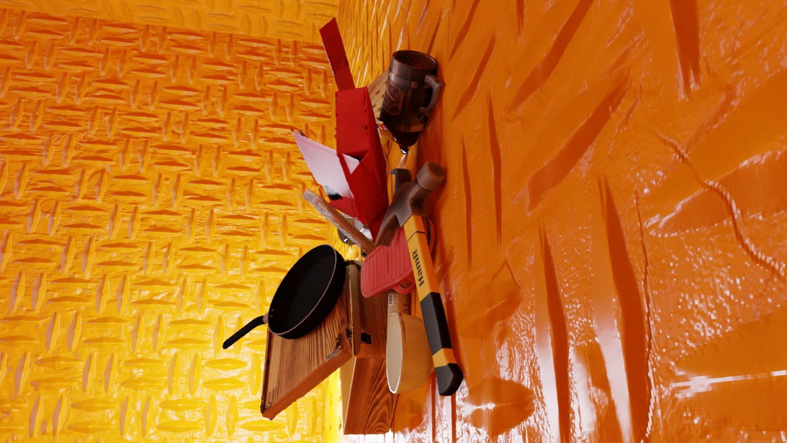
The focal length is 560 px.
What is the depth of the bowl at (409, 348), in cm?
82.4
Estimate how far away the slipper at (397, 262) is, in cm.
94.7
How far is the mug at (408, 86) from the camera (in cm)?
90.6
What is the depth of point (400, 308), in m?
0.98
